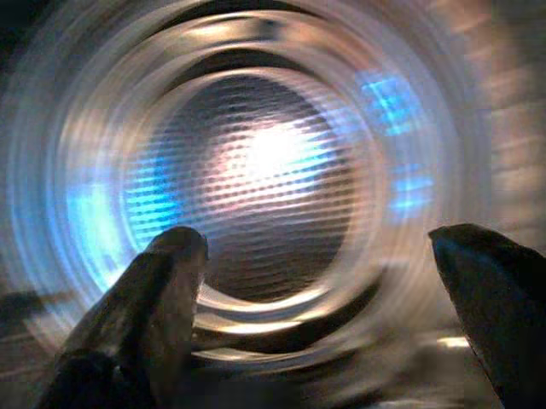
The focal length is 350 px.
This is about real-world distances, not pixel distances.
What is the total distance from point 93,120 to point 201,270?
45.1 cm

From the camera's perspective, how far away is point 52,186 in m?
0.458

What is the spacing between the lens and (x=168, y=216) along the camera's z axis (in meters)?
0.482

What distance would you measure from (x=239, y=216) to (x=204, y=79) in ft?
0.641

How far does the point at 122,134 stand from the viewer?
1.575 feet

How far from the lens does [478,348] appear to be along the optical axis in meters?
0.081

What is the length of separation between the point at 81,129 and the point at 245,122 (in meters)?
0.220

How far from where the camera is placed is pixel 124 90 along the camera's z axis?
1.533 feet

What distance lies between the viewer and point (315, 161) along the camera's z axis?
1.533 feet

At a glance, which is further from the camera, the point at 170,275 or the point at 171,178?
the point at 171,178

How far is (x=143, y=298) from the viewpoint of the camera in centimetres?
6.4

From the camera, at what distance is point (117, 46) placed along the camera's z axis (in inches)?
17.43

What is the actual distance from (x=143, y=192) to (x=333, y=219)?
0.265 metres

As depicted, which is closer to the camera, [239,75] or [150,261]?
[150,261]

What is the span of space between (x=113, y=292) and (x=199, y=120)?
43.6 centimetres

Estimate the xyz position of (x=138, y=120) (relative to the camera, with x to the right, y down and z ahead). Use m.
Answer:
(-0.189, -0.112, 0.481)

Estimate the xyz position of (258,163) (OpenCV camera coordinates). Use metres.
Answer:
(-0.022, -0.052, 0.475)

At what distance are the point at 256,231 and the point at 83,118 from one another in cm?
27.8

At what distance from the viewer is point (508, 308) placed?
6.9cm

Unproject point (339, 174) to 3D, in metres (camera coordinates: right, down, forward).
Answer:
(0.088, -0.036, 0.468)

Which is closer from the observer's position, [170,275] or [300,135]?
[170,275]
